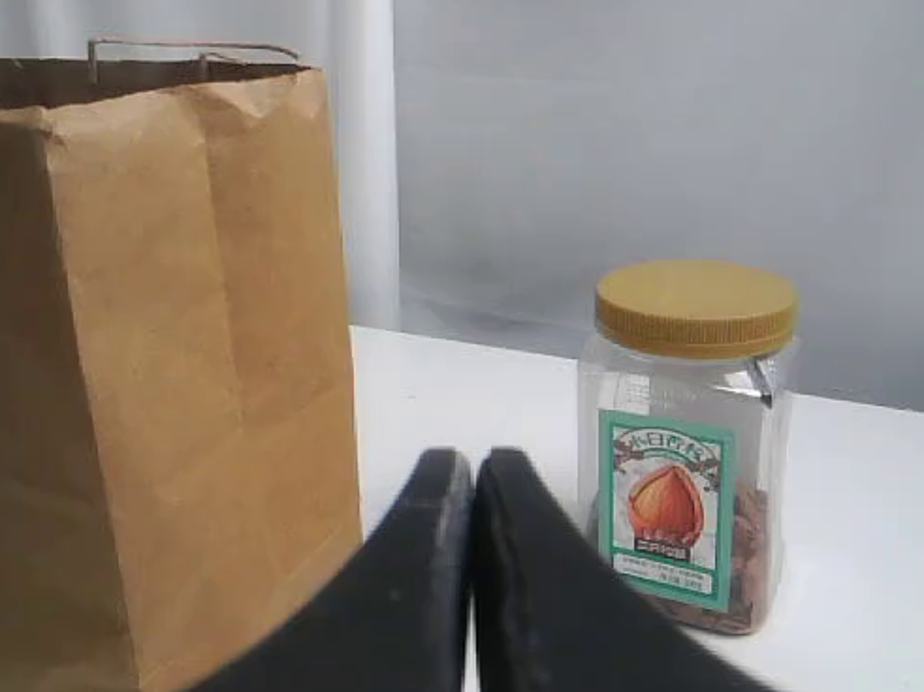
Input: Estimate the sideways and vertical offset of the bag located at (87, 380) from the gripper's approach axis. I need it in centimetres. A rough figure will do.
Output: left: 12 cm / down: 5 cm
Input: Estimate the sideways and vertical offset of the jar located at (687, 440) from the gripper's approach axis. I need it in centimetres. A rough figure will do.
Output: right: 11 cm / down: 13 cm
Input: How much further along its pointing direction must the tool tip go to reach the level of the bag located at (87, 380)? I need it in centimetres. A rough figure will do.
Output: approx. 17 cm
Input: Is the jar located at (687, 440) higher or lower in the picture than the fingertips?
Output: higher
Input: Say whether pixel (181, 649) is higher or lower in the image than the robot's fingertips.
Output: lower
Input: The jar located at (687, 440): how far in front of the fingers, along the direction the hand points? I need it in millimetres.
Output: approx. 272 mm
